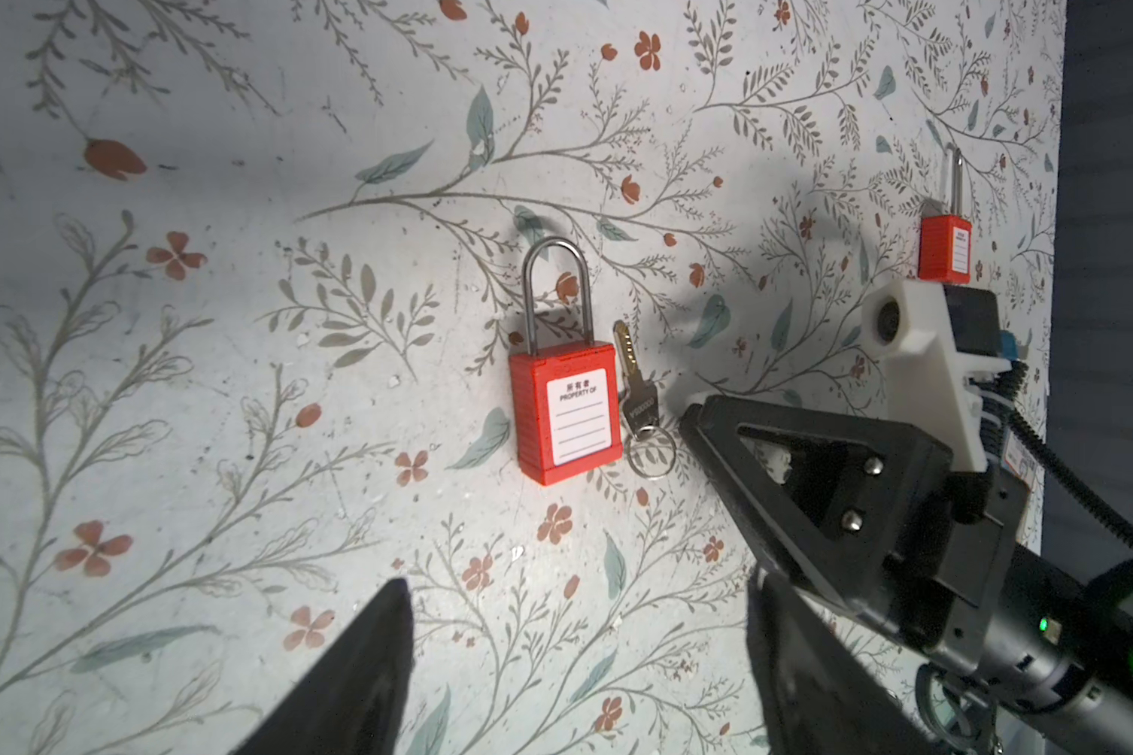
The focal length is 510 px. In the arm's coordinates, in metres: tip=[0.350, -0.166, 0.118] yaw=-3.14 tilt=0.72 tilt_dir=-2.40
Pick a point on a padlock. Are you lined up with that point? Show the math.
Padlock: at (563, 379)
Going straight down, the gripper lands at: (415, 468)
Error right in the image ≈ 0.049 m
Error up in the image ≈ 0.028 m
Image right, in the arm's axes = (cos(yaw), sin(yaw)) = (cos(-3.14), sin(-3.14)) = (-1.000, -0.002)
Image up, in the arm's axes = (-sin(yaw), cos(yaw)) = (0.002, -1.000)
Move = error right × image right + error up × image up = 0.049 × (-1.000, -0.002) + 0.028 × (0.002, -1.000) = (-0.049, -0.028) m
Goal = tip + move = (0.350, -0.166) + (-0.049, -0.028) = (0.301, -0.194) m
Distance to move = √((-0.049)² + (-0.028)²) = 0.056 m
Lined up (within 0.02 m)? 0.056 ≥ 0.02, so no
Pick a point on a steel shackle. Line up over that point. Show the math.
Steel shackle: at (548, 241)
Going straight down, the gripper lands at: (415, 468)
Error right in the image ≈ 0.046 m
Error up in the image ≈ 0.077 m
Image right, in the arm's axes = (cos(yaw), sin(yaw)) = (cos(-3.14), sin(-3.14)) = (-1.000, -0.002)
Image up, in the arm's axes = (-sin(yaw), cos(yaw)) = (0.002, -1.000)
Move = error right × image right + error up × image up = 0.046 × (-1.000, -0.002) + 0.077 × (0.002, -1.000) = (-0.046, -0.077) m
Goal = tip + move = (0.350, -0.166) + (-0.046, -0.077) = (0.304, -0.243) m
Distance to move = √((-0.046)² + (-0.077)²) = 0.090 m
Lined up already (within 0.02 m)? 0.090 ≥ 0.02, so no
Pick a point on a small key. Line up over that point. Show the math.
Small key: at (639, 404)
Going straight down, the gripper lands at: (415, 468)
Error right in the image ≈ 0.103 m
Error up in the image ≈ 0.012 m
Image right, in the arm's axes = (cos(yaw), sin(yaw)) = (cos(-3.14), sin(-3.14)) = (-1.000, -0.002)
Image up, in the arm's axes = (-sin(yaw), cos(yaw)) = (0.002, -1.000)
Move = error right × image right + error up × image up = 0.103 × (-1.000, -0.002) + 0.012 × (0.002, -1.000) = (-0.103, -0.012) m
Goal = tip + move = (0.350, -0.166) + (-0.103, -0.012) = (0.247, -0.178) m
Distance to move = √((-0.103)² + (-0.012)²) = 0.104 m
Lined up already (within 0.02 m)? 0.104 ≥ 0.02, so no
